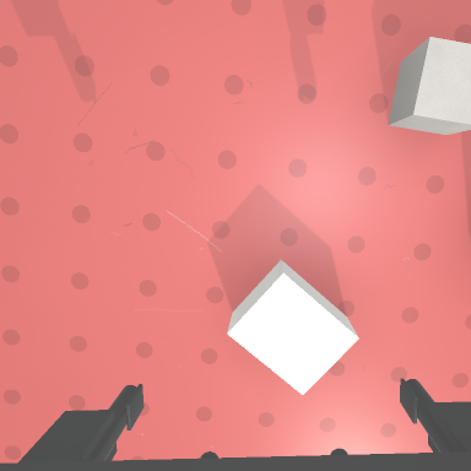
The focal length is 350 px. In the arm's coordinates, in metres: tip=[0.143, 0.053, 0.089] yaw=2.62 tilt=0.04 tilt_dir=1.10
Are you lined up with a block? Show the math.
Block: at (292, 328)
Going straight down, the gripper lands at: (270, 334)
Error right in the image ≈ 0.012 m
Error up in the image ≈ 0.003 m
Image right, in the arm's axes = (cos(yaw), sin(yaw)) = (cos(2.62), sin(2.62)) = (-0.867, 0.498)
Image up, in the arm's axes = (-sin(yaw), cos(yaw)) = (-0.498, -0.867)
Move = error right × image right + error up × image up = 0.012 × (-0.867, 0.498) + 0.003 × (-0.498, -0.867) = (-0.012, 0.003) m
Goal = tip + move = (0.143, 0.053) + (-0.012, 0.003) = (0.131, 0.056) m
Distance to move = √((-0.012)² + 0.003²) = 0.012 m
Lined up (within 0.02 m)? 0.012 < 0.02, so yes
